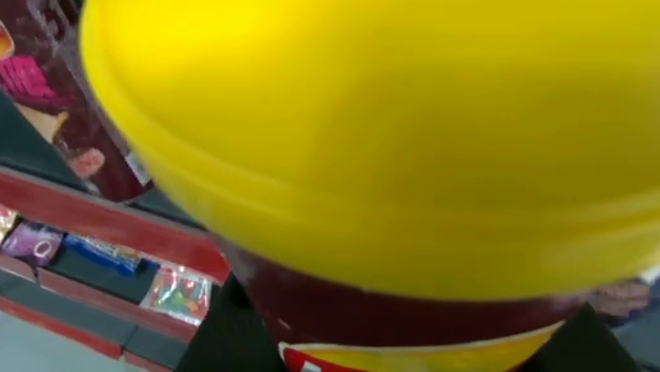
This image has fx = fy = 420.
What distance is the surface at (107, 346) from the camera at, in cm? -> roughly 111.4cm
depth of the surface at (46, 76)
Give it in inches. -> roughly 9.3in
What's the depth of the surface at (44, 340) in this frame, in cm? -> roughly 117.9cm
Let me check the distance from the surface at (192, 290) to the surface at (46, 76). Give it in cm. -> roughly 56.0cm
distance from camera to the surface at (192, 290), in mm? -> roughly 736mm
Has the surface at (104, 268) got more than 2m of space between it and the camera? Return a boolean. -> false
